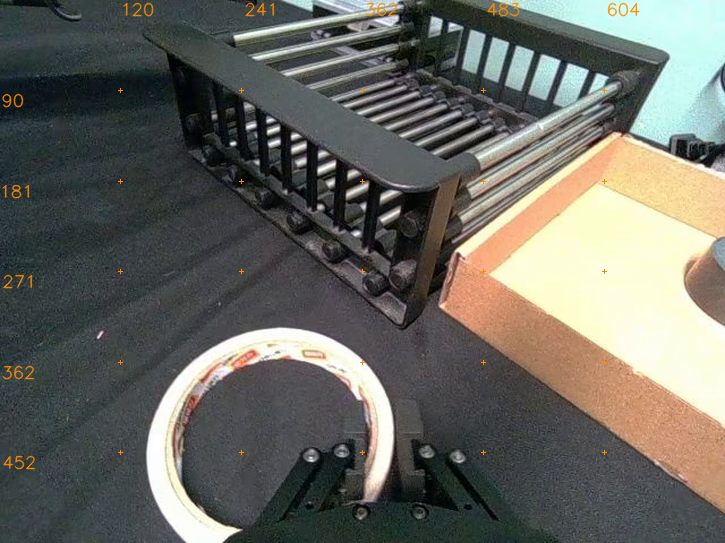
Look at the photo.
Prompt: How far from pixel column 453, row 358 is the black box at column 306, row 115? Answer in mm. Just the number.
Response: 129

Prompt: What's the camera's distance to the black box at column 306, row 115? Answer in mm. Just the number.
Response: 191

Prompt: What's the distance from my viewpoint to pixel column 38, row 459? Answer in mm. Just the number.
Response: 164

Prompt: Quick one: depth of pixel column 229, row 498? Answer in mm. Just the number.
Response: 160

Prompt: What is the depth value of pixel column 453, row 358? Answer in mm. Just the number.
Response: 213

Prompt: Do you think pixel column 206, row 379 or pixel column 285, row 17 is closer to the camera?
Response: pixel column 206, row 379

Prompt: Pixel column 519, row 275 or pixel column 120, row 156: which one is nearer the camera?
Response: pixel column 519, row 275

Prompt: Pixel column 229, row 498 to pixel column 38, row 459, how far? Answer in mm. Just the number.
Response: 73

